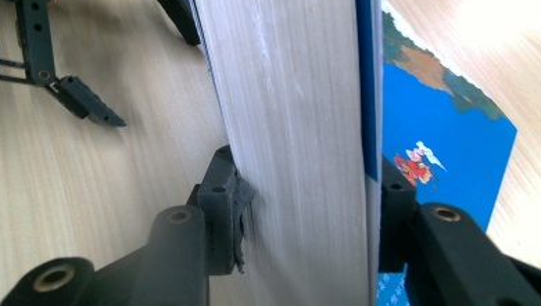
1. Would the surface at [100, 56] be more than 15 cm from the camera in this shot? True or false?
true
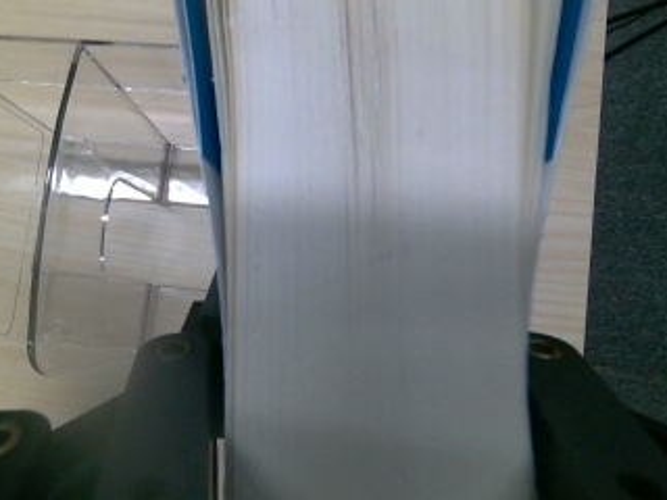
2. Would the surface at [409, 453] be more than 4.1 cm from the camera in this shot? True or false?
true
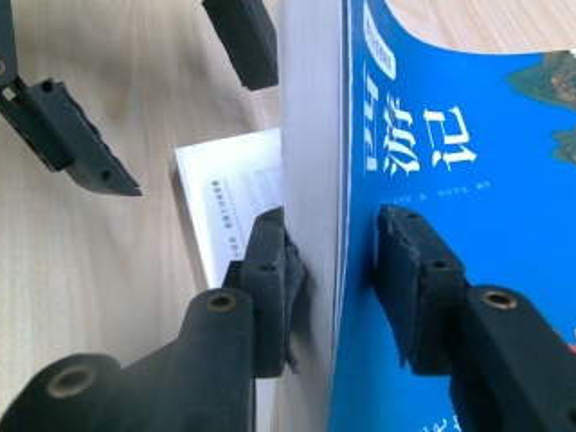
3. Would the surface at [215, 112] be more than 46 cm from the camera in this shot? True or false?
false
